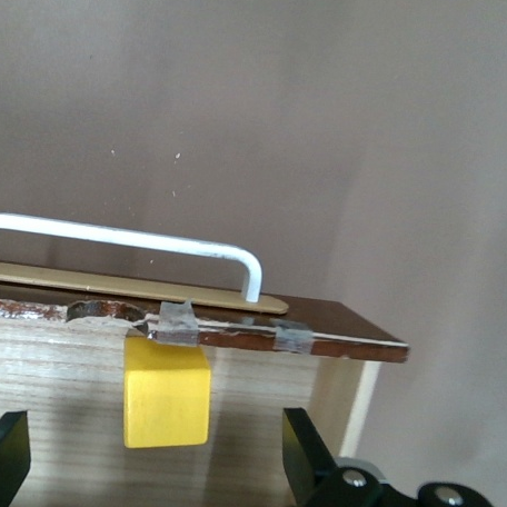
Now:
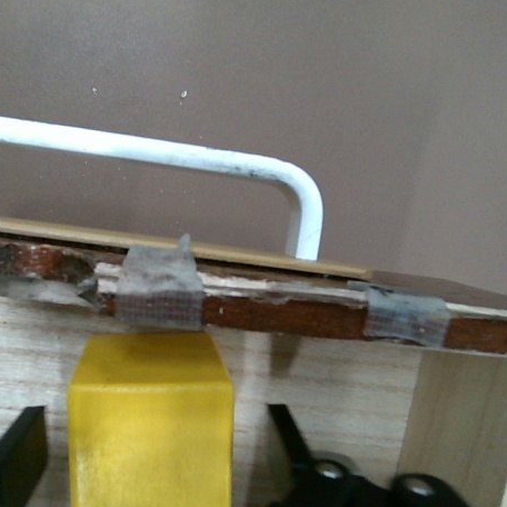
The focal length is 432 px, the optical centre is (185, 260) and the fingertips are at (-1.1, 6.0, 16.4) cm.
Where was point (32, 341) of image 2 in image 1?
[89, 341]
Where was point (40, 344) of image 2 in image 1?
[94, 342]
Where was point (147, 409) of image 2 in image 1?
[165, 383]
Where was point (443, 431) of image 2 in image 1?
[328, 392]
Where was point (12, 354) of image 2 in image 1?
[77, 348]
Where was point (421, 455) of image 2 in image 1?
[318, 405]
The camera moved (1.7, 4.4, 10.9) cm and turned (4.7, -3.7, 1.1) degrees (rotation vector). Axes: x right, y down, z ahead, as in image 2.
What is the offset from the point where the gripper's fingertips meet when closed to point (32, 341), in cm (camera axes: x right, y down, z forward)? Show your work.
Same point in image 1: (89, 341)
Lens distortion: small
Corrected for the turn = (89, 341) rotated by (-4.7, 3.7, -1.1) degrees = (118, 379)
Disparity in x = 118 - 32 = 86 px
Pixels from centre = 118 - 185 = -67 px
Depth = (focal length * move right - pixels from centre * move ahead) / disparity = (432 * 1.7 - (-67) * 10.9) / 86 = (734.4 - (-730.3)) / 86 = 1464.7 / 86 = 17.0 cm
Right of the camera = (x - centre x) * depth / focal length = (32 - 185) * 17.0 / 432 = -6.0 cm
Down from the camera = (y - centre y) * depth / focal length = (341 - 260) * 17.0 / 432 = 3.2 cm
From the fingertips = (right, down, depth) - fingertips = (-6.0, 3.2, 17.0) - (-1.1, 6.0, 16.4) = (-4.9, -2.8, 0.6) cm
Is that point where the fingertips would close? no
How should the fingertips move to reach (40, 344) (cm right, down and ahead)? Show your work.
Same point in image 1: (94, 342)
Lens distortion: small
Corrected for the turn = (94, 342) rotated by (-4.7, 3.7, -1.1) degrees = (123, 380)
Disparity in x = 123 - 40 = 83 px
Pixels from centre = 123 - 185 = -62 px
Depth = (focal length * move right - pixels from centre * move ahead) / disparity = (432 * 1.7 - (-62) * 10.9) / 83 = (734.4 - (-675.8)) / 83 = 1410.2 / 83 = 17.0 cm
Right of the camera = (x - centre x) * depth / focal length = (40 - 185) * 17.0 / 432 = -5.7 cm
Down from the camera = (y - centre y) * depth / focal length = (344 - 260) * 17.0 / 432 = 3.3 cm
From the fingertips = (right, down, depth) - fingertips = (-5.7, 3.3, 17.0) - (-1.1, 6.0, 16.4) = (-4.6, -2.7, 0.6) cm
Is that point where the fingertips would close? no
